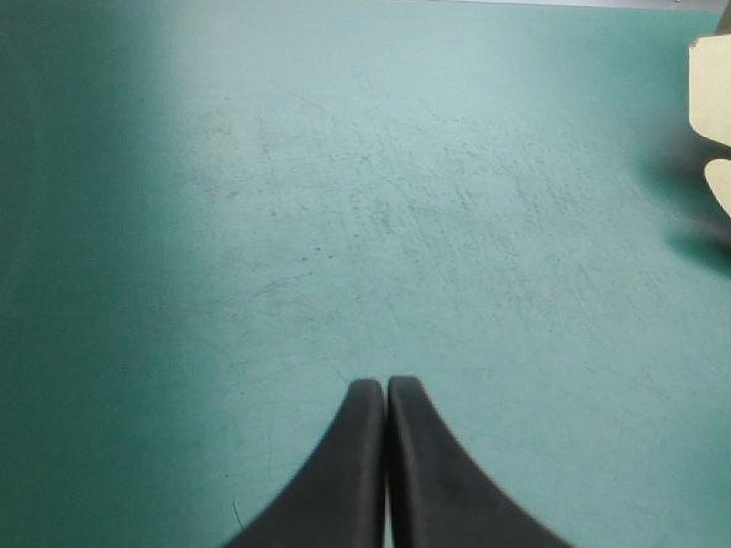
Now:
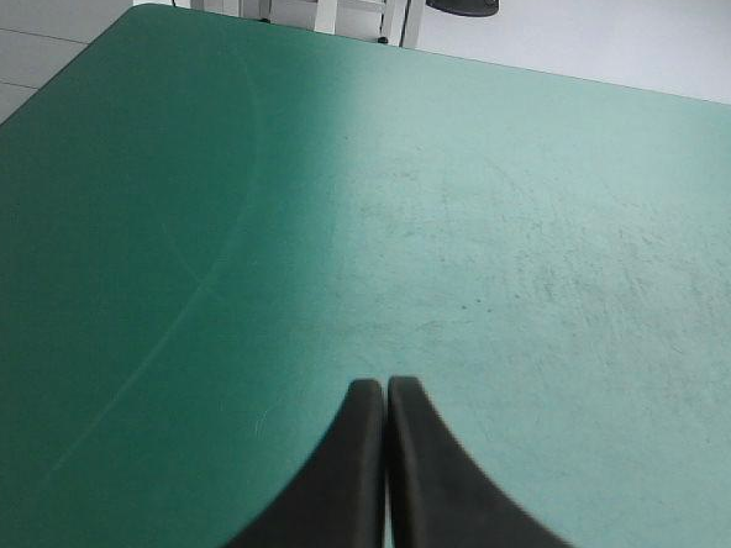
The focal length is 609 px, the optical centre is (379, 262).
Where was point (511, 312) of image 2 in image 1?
[353, 253]
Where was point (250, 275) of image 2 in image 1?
[54, 279]
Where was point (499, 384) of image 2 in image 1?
[351, 329]
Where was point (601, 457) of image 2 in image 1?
[459, 373]
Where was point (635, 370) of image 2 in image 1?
[477, 282]
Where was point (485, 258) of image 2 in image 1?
[318, 203]
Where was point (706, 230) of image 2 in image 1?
[522, 131]
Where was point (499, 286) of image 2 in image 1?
[337, 229]
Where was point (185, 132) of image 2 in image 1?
out of view
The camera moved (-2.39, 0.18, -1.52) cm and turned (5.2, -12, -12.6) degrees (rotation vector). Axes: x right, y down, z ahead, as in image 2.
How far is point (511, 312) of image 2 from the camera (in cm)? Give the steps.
Match in image 1: (353, 253)
Lens distortion: small
With the camera's turn undone = (353, 253) rotated by (-5.2, 12, 12.6) degrees = (477, 317)
Disparity in x = 477 − 511 = -34 px
Pixels from centre = 477 − 379 = 98 px
Depth = (focal length × move right − pixels from centre × move ahead) / disparity = (609 × (-2.39) − 98 × (-1.52)) / (-34) = (-1455.51 − (-148.96)) / (-34) = -1306.55 / (-34) = 38.4 cm
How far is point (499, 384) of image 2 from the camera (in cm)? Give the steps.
Match in image 1: (351, 329)
Lens distortion: small
With the camera's turn undone = (351, 329) rotated by (-5.2, 12, 12.6) degrees = (458, 393)
Disparity in x = 458 − 499 = -41 px
Pixels from centre = 458 − 379 = 79 px
Depth = (focal length × move right − pixels from centre × move ahead) / disparity = (609 × (-2.39) − 79 × (-1.52)) / (-41) = (-1455.51 − (-120.08)) / (-41) = -1335.43 / (-41) = 32.6 cm
